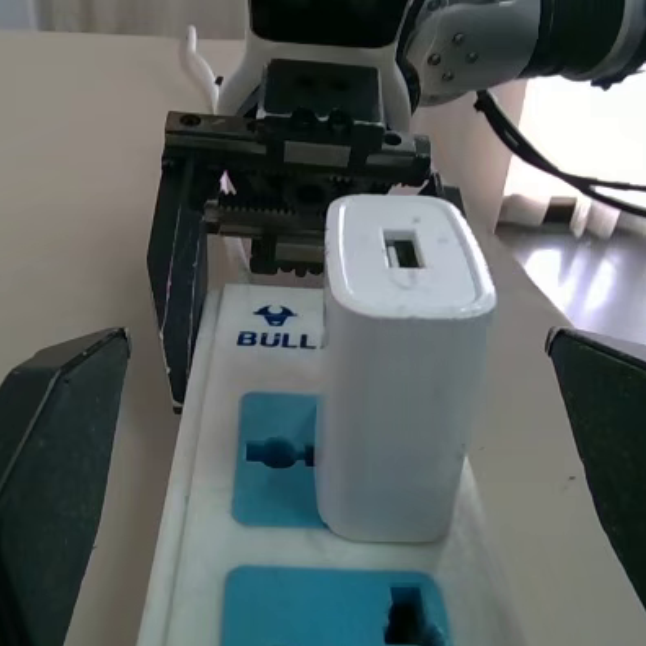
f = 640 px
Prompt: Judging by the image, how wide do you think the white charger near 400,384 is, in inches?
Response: ~0.9 in.

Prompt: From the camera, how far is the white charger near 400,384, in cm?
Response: ~9.3 cm.

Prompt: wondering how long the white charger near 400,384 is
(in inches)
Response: ~2.4 in.

